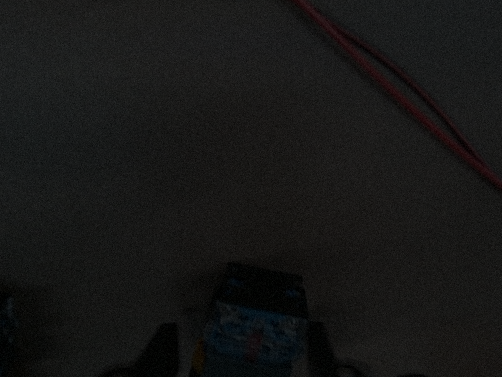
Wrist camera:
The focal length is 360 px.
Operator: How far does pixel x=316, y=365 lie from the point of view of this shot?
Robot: 124 mm
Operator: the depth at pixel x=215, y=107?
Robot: 128 mm
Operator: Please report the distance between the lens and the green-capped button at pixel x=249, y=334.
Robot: 124 mm
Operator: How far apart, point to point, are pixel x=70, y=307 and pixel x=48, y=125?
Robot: 79 mm
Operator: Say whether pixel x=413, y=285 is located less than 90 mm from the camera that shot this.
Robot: no
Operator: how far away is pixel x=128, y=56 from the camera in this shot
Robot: 125 mm
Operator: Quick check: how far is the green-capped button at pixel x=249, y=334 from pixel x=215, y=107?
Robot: 80 mm
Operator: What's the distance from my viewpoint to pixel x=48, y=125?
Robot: 134 mm
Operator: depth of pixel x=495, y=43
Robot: 117 mm
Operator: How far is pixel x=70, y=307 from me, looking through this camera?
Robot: 159 mm
